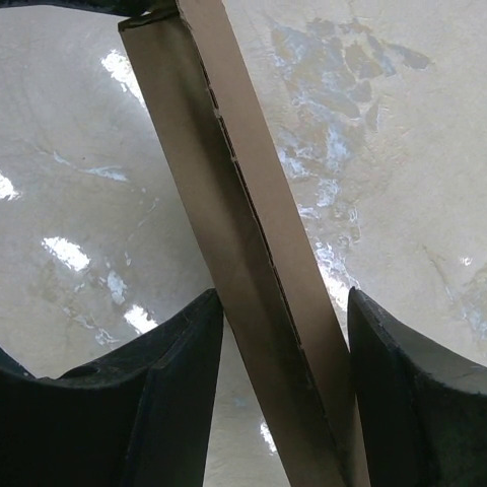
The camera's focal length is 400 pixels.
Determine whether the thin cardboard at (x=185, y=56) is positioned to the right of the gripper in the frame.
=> no
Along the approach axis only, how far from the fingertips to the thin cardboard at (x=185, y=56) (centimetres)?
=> 4.8 cm
